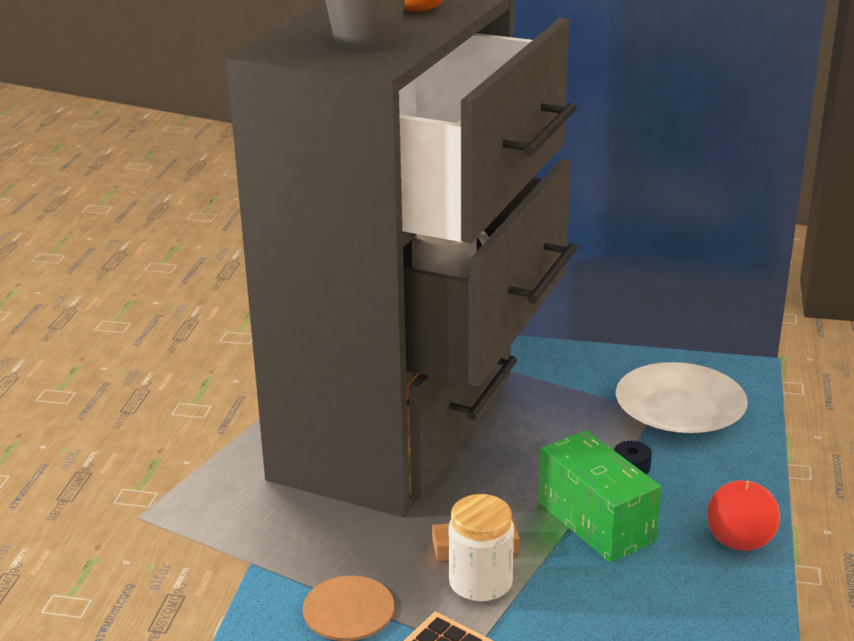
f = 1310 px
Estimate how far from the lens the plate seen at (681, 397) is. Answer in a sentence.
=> The z-distance from the camera to the plate seen at (681, 397) is 1.65 meters.
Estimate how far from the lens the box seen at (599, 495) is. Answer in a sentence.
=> The z-distance from the camera to the box seen at (599, 495) is 1.37 meters.
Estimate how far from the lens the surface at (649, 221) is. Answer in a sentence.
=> The z-distance from the camera to the surface at (649, 221) is 1.85 meters.
